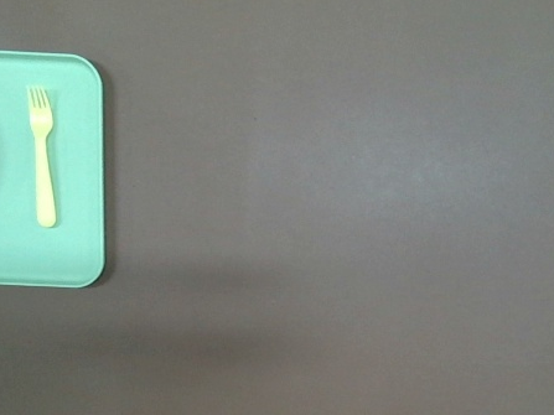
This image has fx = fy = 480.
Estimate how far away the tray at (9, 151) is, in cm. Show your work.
True size ≈ 26.8 cm
Edge pixels: (9, 51), (9, 284)
Size in pixels = 284 − 51 = 233 px
Depth = focal length × true size / size in pixels = 480 × 26.8 / 233 = 55.2 cm
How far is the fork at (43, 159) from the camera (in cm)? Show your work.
True size ≈ 15.9 cm
Edge pixels: (38, 87), (49, 227)
Size in pixels = √((49 − 38)² + (227 − 87)²) = 140 px
Depth = focal length × true size / size in pixels = 480 × 15.9 / 140 = 54.5 cm
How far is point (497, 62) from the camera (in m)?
0.546
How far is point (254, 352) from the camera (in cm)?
59.0
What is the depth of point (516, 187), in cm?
56.5
